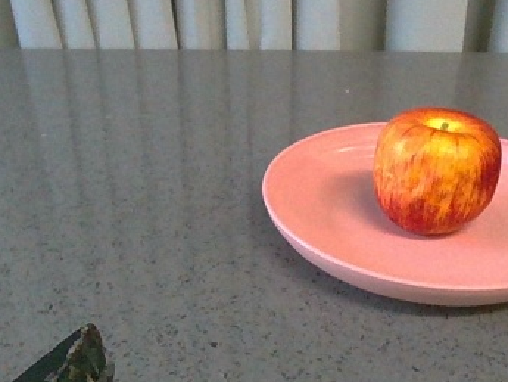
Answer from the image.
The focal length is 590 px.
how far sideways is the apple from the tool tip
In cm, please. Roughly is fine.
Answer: right 7
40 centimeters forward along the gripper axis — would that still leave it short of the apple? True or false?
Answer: false
